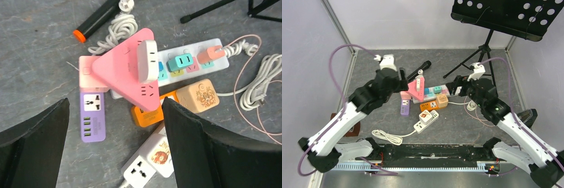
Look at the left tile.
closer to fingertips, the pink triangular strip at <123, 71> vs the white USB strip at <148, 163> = the pink triangular strip
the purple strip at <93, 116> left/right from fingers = left: 5.1 centimetres
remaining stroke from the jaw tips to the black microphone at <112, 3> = 34.0 centimetres
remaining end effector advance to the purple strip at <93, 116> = 11.6 centimetres
